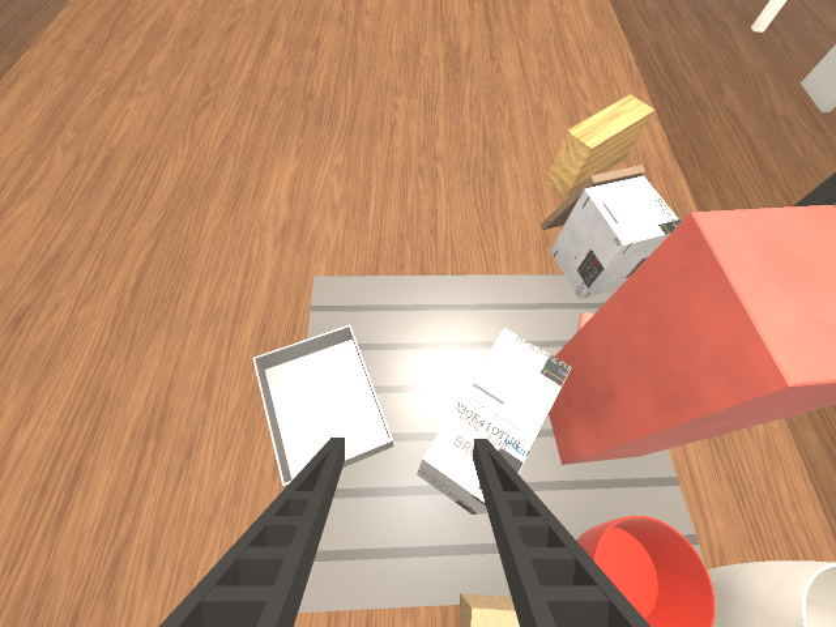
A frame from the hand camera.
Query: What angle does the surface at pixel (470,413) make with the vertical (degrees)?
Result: about 90 deg
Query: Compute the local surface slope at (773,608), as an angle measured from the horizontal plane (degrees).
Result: about 87 deg
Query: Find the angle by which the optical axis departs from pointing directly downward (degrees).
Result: about 28 deg
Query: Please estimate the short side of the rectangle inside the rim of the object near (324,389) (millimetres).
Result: about 84 mm
